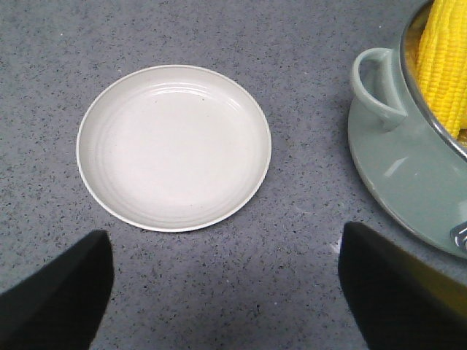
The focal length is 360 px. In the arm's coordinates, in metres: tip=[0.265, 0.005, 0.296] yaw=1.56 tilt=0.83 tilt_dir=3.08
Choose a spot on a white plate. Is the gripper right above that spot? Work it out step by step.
White plate: pixel (174, 142)
Going straight down, the gripper lands at: (206, 304)
Offset right in the image ≈ -0.039 m
Offset up in the image ≈ 0.163 m
Image right, in the arm's axes = (cos(yaw), sin(yaw)) = (cos(1.56), sin(1.56)) = (0.011, 1.000)
Image up, in the arm's axes = (-sin(yaw), cos(yaw)) = (-1.000, 0.011)
Move = offset right × image right + offset up × image up = -0.039 × (0.011, 1.000) + 0.163 × (-1.000, 0.011) = (-0.163, -0.037) m
Goal = tip + move = (0.265, 0.005) + (-0.163, -0.037) = (0.102, -0.032) m
Distance to move = √((-0.163)² + (-0.037)²) = 0.167 m
Lined up (within 0.02 m)? 0.167 ≥ 0.02, so no
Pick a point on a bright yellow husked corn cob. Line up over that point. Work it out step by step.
Bright yellow husked corn cob: pixel (441, 61)
Going straight down, the gripper lands at: (206, 304)
Offset right in the image ≈ 0.187 m
Offset up in the image ≈ 0.180 m
Image right, in the arm's axes = (cos(yaw), sin(yaw)) = (cos(1.56), sin(1.56)) = (0.011, 1.000)
Image up, in the arm's axes = (-sin(yaw), cos(yaw)) = (-1.000, 0.011)
Move = offset right × image right + offset up × image up = 0.187 × (0.011, 1.000) + 0.180 × (-1.000, 0.011) = (-0.178, 0.189) m
Goal = tip + move = (0.265, 0.005) + (-0.178, 0.189) = (0.087, 0.194) m
Distance to move = √((-0.178)² + 0.189²) = 0.260 m
Lined up before moving (within 0.02 m)? 0.260 ≥ 0.02, so no
